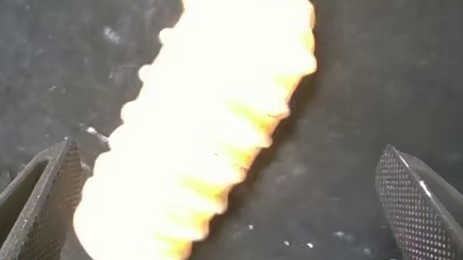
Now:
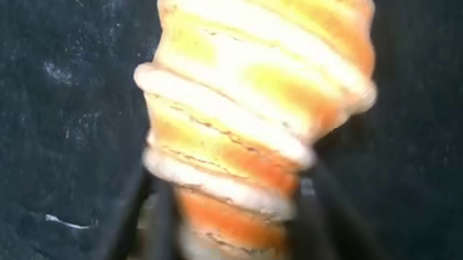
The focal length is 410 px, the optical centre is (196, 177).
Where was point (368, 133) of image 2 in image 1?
[305, 103]
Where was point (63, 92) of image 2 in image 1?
[113, 47]
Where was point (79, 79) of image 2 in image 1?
[124, 41]
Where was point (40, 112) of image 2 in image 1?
[97, 59]
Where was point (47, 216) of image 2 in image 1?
[88, 128]
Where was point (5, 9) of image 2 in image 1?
out of view
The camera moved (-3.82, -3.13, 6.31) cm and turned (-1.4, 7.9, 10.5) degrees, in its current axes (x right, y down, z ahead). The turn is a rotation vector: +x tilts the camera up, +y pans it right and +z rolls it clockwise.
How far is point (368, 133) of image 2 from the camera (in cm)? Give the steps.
Same point in image 1: (305, 103)
Lens distortion: small
With the camera's turn undone = (305, 103) rotated by (1.4, -7.9, -10.5) degrees = (231, 81)
Parallax in x = 231 − 368 = -137 px
Pixels from centre = 231 − 196 = 35 px
Depth = (focal length × move right − pixels from centre × move ahead) / parallax = (410 × (-3.82) − 35 × 6.31) / (-137) = (-1566.2 − 220.85) / (-137) = -1787.05 / (-137) = 13.0 cm
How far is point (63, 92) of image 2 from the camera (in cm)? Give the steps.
Same point in image 1: (113, 47)
Lens distortion: small
With the camera's turn undone = (113, 47) rotated by (1.4, -7.9, -10.5) degrees = (27, 54)
Parallax in y = 54 − 92 = -38 px
Pixels from centre = 54 − 177 = -123 px
Depth = (focal length × move down − pixels from centre × move ahead) / parallax = (410 × (-3.13) − (-123) × 6.31) / (-38) = (-1283.3 − (-776.13)) / (-38) = -507.17 / (-38) = 13.3 cm
